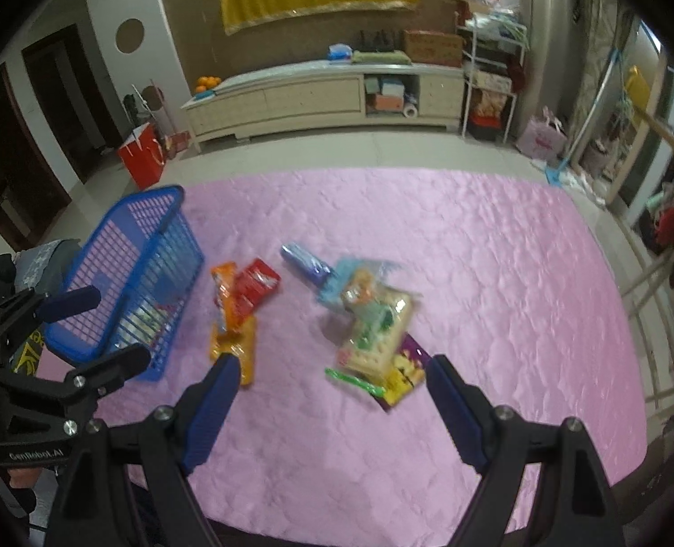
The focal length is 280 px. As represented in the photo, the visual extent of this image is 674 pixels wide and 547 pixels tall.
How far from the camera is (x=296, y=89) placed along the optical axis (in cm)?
127.0

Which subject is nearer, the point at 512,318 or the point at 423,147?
the point at 512,318

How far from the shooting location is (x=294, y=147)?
1.424 m

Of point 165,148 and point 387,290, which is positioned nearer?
point 387,290

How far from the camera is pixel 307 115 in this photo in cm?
141.3

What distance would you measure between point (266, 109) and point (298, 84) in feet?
0.822

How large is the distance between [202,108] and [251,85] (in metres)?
0.361

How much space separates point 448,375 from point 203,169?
1.729 m

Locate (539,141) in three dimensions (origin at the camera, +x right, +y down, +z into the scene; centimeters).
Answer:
(118.8, -78.8, 114.5)

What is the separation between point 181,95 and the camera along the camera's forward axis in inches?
58.72

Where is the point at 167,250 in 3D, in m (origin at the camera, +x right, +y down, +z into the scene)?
(-0.208, -0.030, 0.291)

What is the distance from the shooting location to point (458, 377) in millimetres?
88

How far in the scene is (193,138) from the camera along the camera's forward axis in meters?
1.500

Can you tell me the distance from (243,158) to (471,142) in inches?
52.83

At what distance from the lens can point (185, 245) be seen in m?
0.337

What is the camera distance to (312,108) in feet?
4.516

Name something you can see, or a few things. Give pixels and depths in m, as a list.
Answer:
- pink bench (466, 247): 0.366 m

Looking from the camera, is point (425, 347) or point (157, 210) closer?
point (425, 347)
